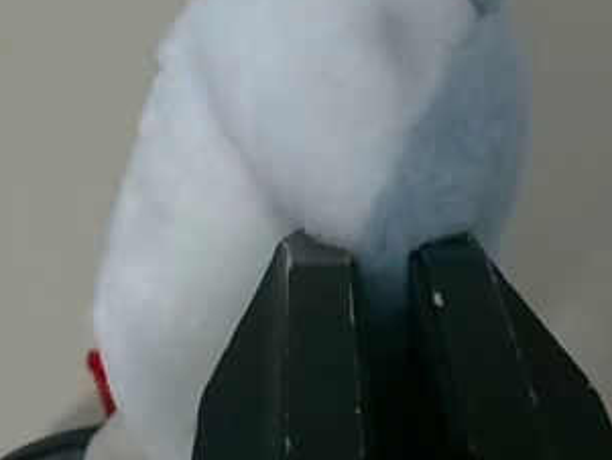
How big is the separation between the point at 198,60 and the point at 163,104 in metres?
0.01

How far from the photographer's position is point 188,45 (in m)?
0.11

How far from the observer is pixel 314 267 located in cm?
8.0

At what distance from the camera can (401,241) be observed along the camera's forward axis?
0.08 metres

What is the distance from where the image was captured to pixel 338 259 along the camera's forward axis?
82mm

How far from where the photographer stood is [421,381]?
75mm

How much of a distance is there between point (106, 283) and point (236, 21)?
0.143 feet

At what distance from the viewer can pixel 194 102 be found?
0.344 ft

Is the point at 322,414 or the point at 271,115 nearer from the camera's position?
the point at 322,414

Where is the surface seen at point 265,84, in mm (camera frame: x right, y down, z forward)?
(-5, -17, 94)

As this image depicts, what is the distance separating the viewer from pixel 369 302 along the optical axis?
0.276ft

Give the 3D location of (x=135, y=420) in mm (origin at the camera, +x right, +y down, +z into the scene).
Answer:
(-25, 28, 119)

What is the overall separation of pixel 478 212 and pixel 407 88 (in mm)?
16

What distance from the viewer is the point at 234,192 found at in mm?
98

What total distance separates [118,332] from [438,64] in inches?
2.26

